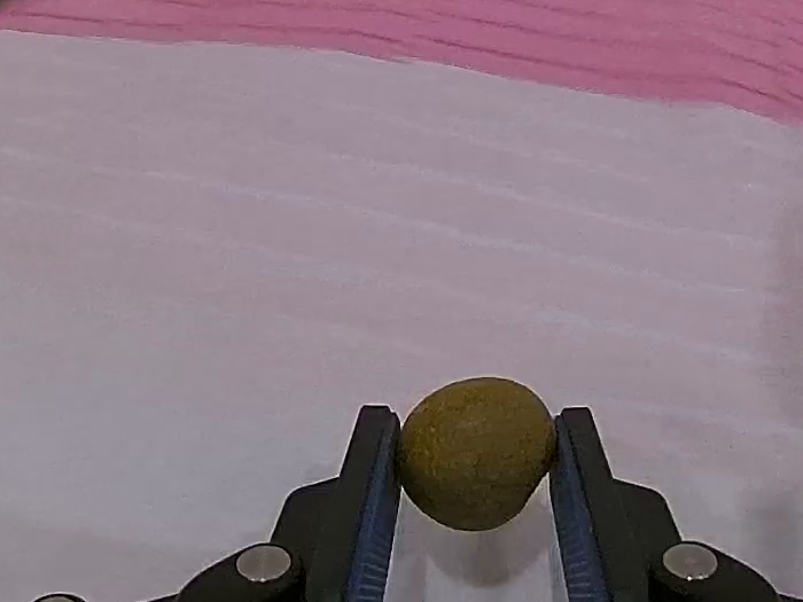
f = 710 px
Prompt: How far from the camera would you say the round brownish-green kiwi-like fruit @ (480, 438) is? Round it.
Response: 11 centimeters.

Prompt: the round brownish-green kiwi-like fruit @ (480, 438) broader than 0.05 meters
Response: No.

